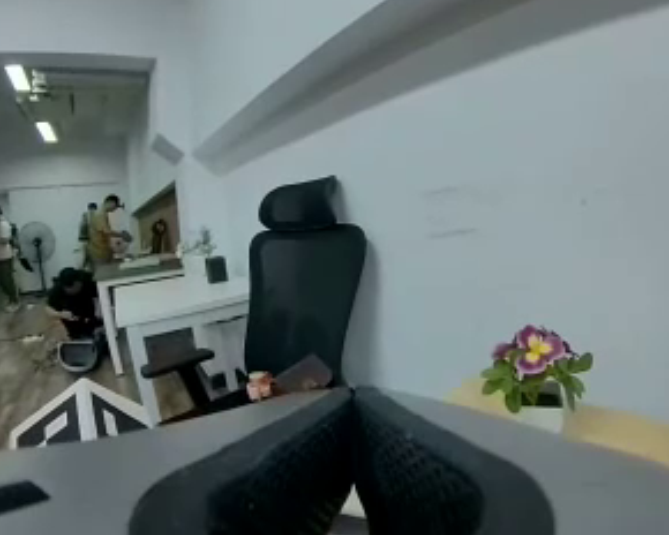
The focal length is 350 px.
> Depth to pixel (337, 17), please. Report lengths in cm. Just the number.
73.1
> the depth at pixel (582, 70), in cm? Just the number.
47.1
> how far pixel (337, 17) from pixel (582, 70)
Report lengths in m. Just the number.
0.580
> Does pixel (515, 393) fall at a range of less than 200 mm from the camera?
no
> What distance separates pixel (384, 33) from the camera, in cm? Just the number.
74.9
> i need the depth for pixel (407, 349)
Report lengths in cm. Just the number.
99.3
